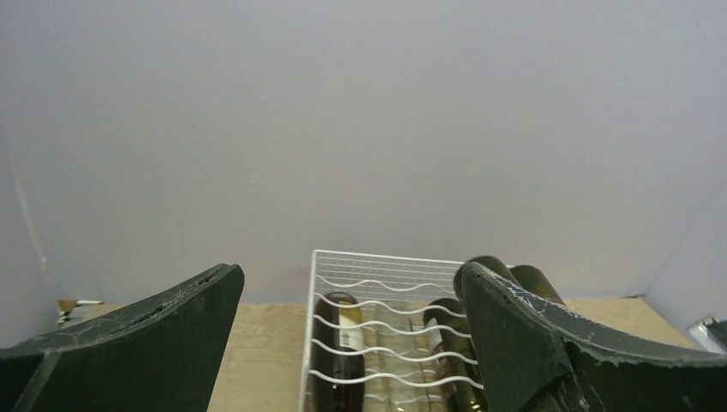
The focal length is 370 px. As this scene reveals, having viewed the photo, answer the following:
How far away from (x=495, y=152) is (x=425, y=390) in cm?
37.0

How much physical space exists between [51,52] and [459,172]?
546 mm

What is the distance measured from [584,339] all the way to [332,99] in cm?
46.3

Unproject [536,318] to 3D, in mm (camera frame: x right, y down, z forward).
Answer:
(40, 26, 88)

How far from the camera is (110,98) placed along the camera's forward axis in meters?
0.446

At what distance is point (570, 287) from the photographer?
78.5 centimetres

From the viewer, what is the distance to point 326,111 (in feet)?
1.638

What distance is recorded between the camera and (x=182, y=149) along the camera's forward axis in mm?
492

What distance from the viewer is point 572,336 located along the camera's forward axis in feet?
0.249

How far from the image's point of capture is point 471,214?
0.633 m

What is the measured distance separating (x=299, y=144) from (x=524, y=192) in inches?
15.21

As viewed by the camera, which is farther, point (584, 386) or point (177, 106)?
point (177, 106)

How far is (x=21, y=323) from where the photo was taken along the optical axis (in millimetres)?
502

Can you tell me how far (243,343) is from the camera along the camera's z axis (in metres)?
0.565

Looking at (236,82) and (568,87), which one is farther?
(568,87)

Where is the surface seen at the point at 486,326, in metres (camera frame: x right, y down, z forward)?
(0.038, 0.037, 0.117)

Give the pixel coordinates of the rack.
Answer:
[313,326]

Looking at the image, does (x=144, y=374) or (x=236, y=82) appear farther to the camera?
(x=236, y=82)
